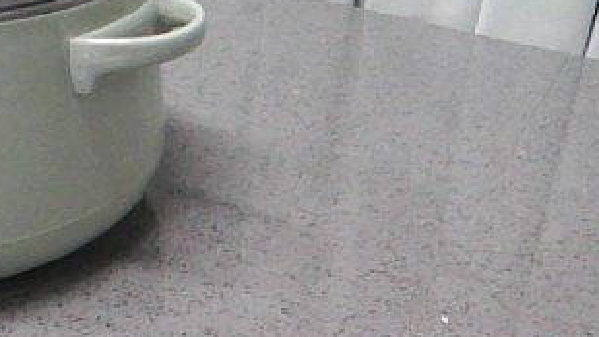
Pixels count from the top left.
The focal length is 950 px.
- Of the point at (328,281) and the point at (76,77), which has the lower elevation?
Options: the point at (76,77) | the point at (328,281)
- the point at (328,281)
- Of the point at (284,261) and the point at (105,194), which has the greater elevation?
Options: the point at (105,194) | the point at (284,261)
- the point at (105,194)
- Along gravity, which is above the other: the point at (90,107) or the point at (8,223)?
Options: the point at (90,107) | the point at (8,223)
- the point at (90,107)
